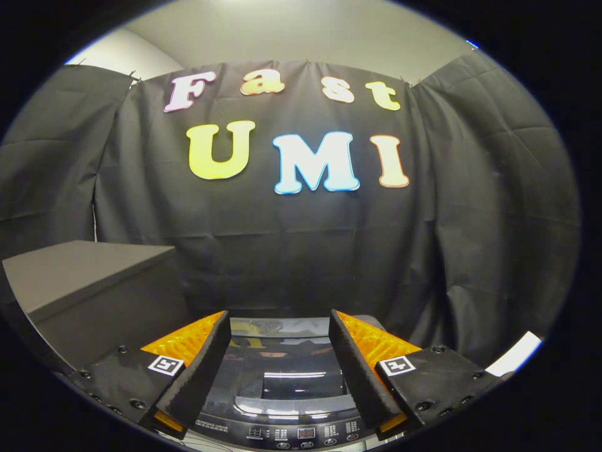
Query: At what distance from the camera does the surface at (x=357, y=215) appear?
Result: 864 millimetres
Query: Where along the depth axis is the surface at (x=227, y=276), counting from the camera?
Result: 841 millimetres
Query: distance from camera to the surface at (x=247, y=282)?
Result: 852 millimetres
